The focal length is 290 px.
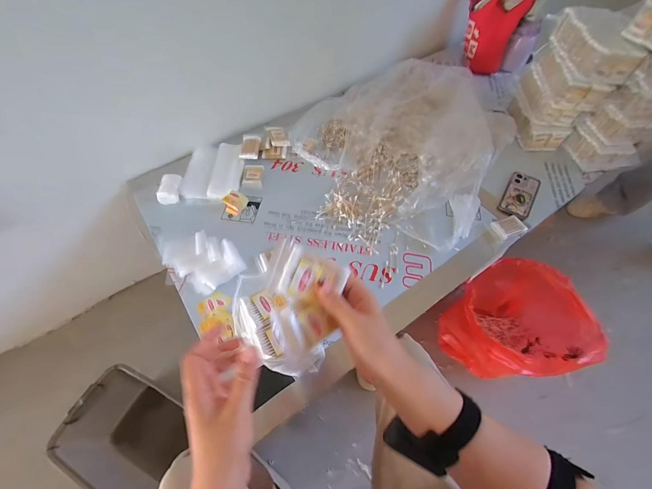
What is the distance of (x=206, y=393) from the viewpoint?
0.278 metres

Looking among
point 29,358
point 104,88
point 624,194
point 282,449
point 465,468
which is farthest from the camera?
point 624,194

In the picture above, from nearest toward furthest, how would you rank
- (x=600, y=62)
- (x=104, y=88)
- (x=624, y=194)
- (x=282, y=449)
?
(x=600, y=62) → (x=104, y=88) → (x=282, y=449) → (x=624, y=194)

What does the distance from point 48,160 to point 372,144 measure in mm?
871

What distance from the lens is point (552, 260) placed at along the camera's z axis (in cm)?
137.6

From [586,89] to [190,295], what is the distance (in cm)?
109.9

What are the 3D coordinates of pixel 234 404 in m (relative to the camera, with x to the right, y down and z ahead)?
(-0.084, 0.148, 0.266)

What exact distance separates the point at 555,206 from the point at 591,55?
1.185 ft

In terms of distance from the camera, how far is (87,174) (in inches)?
32.28

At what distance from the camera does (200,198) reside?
80.7cm

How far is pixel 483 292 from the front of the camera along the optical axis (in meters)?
1.110

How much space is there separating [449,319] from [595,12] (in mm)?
928

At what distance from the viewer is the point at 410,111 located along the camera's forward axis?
91.0 centimetres

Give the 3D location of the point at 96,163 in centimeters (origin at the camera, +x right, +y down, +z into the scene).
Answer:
(-64.6, -22.9, 81.8)

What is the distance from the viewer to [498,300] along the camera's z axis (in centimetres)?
107.3

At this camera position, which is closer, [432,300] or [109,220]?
[432,300]

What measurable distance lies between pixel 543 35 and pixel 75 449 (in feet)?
6.461

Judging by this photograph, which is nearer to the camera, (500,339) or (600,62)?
(600,62)

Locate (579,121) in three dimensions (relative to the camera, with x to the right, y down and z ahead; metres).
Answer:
(0.745, -0.362, 0.850)

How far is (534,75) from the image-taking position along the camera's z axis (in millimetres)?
855

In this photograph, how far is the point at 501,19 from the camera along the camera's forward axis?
99.6cm

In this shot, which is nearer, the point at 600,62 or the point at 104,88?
the point at 600,62

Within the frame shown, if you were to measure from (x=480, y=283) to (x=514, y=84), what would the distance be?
0.719 m
